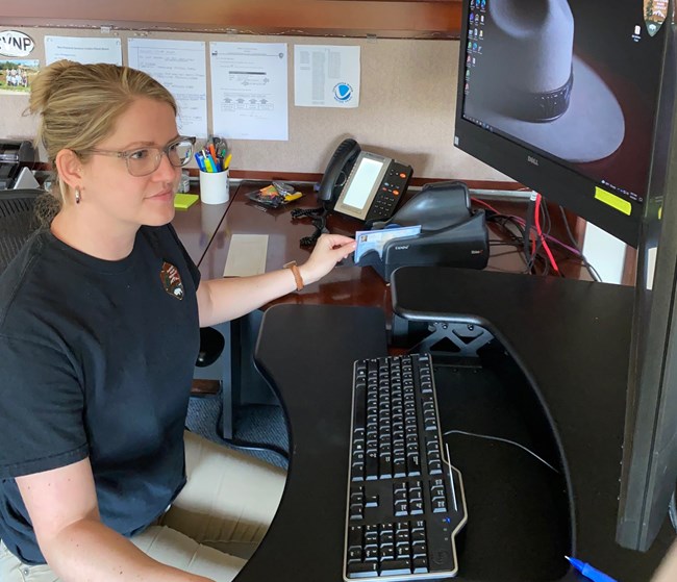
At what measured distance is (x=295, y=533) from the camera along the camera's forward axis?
0.82 m

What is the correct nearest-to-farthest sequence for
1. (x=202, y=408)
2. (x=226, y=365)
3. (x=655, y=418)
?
(x=655, y=418), (x=226, y=365), (x=202, y=408)

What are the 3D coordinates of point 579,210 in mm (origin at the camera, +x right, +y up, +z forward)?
(369, 123, 1122)

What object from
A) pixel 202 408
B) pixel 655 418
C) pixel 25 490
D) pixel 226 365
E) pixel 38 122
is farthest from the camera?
pixel 202 408

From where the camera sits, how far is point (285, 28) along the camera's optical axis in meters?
1.68

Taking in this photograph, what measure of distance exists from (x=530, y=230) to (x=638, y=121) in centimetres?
64

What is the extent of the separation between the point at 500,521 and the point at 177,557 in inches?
20.0

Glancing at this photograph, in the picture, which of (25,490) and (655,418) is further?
(25,490)

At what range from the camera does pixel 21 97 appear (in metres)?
1.80

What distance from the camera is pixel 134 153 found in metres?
0.99

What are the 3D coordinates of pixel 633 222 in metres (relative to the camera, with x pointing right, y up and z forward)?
(0.41, 0.10, 1.02)

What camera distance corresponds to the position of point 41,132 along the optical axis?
1.01 m

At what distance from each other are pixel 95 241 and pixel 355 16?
0.89m

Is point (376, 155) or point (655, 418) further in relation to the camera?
point (376, 155)

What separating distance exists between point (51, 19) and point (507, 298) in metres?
1.22

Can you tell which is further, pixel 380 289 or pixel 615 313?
pixel 380 289

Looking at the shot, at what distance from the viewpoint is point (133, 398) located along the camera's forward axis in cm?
105

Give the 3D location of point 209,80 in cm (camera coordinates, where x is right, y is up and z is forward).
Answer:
(-31, 51, 178)

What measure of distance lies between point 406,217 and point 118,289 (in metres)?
0.64

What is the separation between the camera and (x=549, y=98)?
46.3 inches

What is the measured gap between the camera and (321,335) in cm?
120

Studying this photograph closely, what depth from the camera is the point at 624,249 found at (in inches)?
59.0

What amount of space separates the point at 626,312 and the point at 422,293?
308mm
